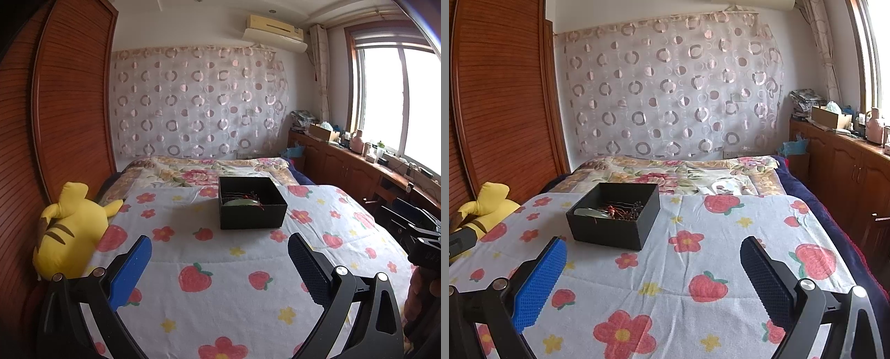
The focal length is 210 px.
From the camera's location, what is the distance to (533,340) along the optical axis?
154mm

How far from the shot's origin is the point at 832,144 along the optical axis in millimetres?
1255

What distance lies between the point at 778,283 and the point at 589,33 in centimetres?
247.7

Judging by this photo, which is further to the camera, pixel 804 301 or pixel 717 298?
pixel 717 298

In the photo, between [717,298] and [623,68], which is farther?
[623,68]

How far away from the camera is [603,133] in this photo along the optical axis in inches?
86.31

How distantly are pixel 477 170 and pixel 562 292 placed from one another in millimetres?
841

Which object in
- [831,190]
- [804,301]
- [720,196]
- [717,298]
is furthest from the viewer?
[831,190]

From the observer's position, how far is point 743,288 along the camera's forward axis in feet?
0.75

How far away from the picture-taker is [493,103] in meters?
0.73

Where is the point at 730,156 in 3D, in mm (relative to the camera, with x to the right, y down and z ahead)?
(634, -242, 2161)

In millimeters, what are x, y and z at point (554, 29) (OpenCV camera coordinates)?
(-1272, -1726, 1739)

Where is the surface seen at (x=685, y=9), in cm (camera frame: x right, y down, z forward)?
(19.4, -167.0, 163.1)

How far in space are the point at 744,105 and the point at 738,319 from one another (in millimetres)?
2073

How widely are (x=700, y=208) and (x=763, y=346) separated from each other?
29.3 cm

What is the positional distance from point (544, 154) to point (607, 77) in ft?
3.89

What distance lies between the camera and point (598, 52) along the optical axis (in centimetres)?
185.0

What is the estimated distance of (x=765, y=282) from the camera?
78 mm

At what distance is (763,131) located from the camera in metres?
2.00

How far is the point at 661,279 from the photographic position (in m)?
0.26

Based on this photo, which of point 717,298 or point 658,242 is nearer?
point 717,298

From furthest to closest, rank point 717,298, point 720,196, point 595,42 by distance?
1. point 595,42
2. point 720,196
3. point 717,298

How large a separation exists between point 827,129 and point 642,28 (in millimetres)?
1906
